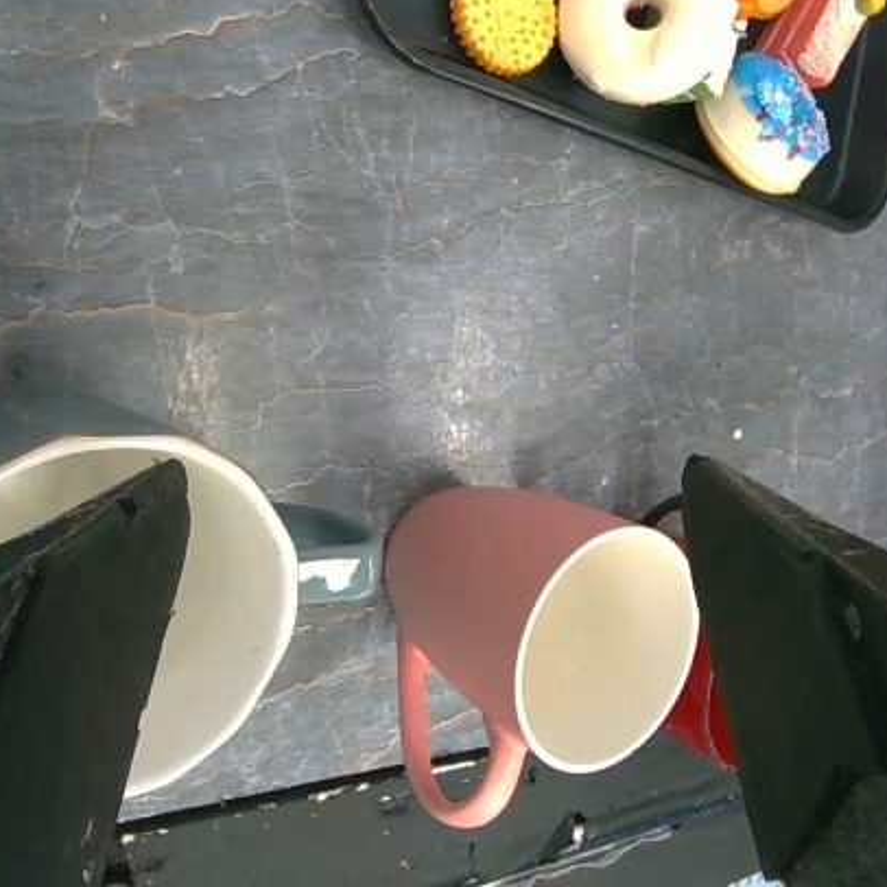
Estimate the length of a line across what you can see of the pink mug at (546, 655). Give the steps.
Actual span ≈ 9.2 cm
Endpoints: (531, 492), (558, 768)
Span in pixels = √((558 − 531)² + (768 − 492)²) = 277 px
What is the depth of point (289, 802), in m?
0.335
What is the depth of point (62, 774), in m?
0.100
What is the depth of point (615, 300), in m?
0.401
